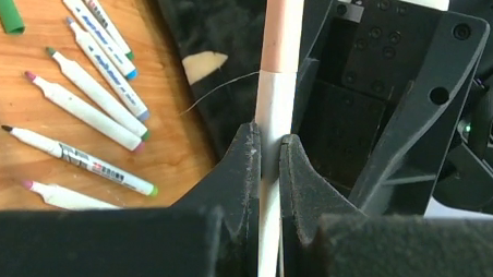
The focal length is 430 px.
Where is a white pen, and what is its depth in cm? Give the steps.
Location: (57, 95)
Opposite edges: (25, 73), (139, 148)
Span in the image = sqrt((139 - 25)^2 + (148 - 73)^2) = 136 px
Actual span ≈ 10.8 cm
Depth = focal length * actual span / span in the image = 430 * 10.8 / 136 = 34.1 cm
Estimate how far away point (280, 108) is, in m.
0.140
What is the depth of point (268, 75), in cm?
13.9
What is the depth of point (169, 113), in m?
0.450
